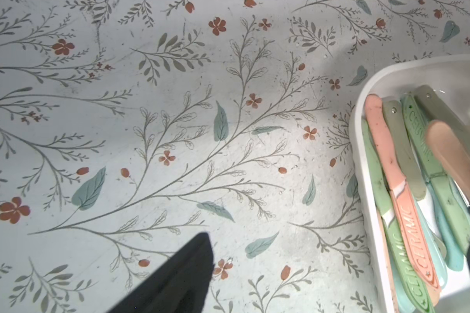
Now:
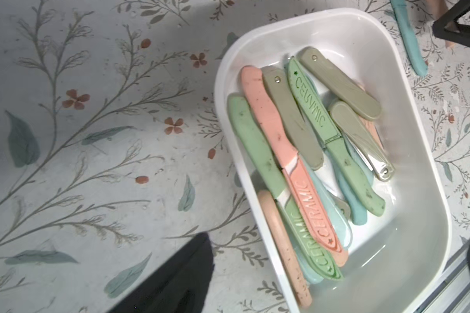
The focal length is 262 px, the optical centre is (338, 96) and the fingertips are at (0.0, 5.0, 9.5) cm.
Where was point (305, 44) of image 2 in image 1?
[422, 83]
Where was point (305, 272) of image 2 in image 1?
[398, 297]
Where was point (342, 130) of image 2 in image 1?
[447, 169]
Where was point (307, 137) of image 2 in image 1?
[413, 167]
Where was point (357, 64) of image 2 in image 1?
[468, 107]
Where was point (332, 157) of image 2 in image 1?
[434, 193]
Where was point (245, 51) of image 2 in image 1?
[378, 82]
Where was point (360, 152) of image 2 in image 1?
[463, 195]
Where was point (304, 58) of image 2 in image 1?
[419, 94]
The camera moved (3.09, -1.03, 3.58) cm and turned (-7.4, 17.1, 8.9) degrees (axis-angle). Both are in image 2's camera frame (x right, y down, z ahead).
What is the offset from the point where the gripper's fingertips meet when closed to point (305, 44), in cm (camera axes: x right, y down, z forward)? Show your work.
Same point in image 1: (422, 83)
Lens distortion: small
Corrected for the turn = (422, 83) rotated by (7.4, -17.1, -8.9) degrees = (337, 43)
Disparity in x = 337 − 305 = 32 px
Pixels from centre = 337 − 338 = -1 px
Depth = (focal length × move right − pixels from centre × move ahead) / disparity = (262 × 3.09 − (-1) × 3.58) / 32 = (809.58 − (-3.58)) / 32 = 813.16 / 32 = 25.4 cm
Right of the camera ≈ -3.2 cm
Down from the camera ≈ -4.7 cm
Offset = (right, down, depth) − fingertips = (-3.2, -4.7, 25.4) − (0.0, 5.0, 9.5) = (-3.2, -9.7, 15.9) cm
Would closing now pinch that exact spot? no
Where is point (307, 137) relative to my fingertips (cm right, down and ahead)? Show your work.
Same point in image 1: (413, 167)
Lens distortion: small
Corrected for the turn = (413, 167) rotated by (7.4, -17.1, -8.9) degrees = (339, 124)
Disparity in x = 339 − 307 = 32 px
Pixels from centre = 339 − 338 = 1 px
Depth = (focal length × move right − pixels from centre × move ahead) / disparity = (262 × 3.09 − 1 × 3.58) / 32 = (809.58 − 3.58) / 32 = 806 / 32 = 25.2 cm
Right of the camera ≈ -3.0 cm
Down from the camera ≈ 3.7 cm
Offset = (right, down, depth) − fingertips = (-3.0, 3.7, 25.2) − (0.0, 5.0, 9.5) = (-3.0, -1.3, 15.7) cm
Would closing now pinch that exact spot? no
